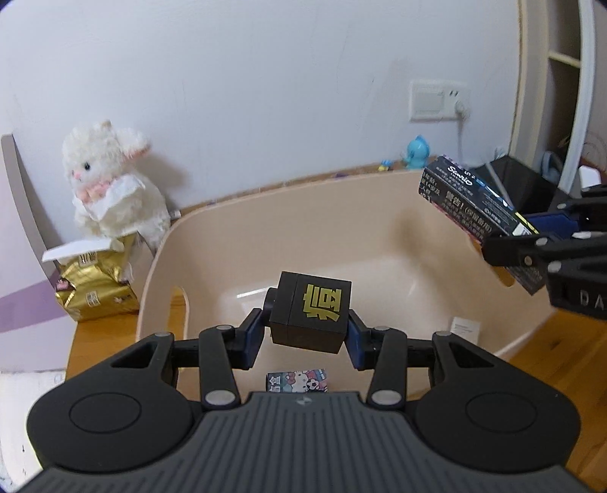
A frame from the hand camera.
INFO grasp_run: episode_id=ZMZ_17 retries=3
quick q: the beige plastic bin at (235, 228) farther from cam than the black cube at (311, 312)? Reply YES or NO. YES.
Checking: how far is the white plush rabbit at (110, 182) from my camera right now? Roughly 32.8 cm.
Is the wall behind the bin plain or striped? Plain
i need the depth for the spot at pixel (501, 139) Roughly 62.2 cm.
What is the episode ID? ZMZ_17
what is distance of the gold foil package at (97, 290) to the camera Roughly 28.7 cm.
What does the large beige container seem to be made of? Smooth plastic
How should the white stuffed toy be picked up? Grip it gently around the body so the soft plush isn't pulled or squashed.
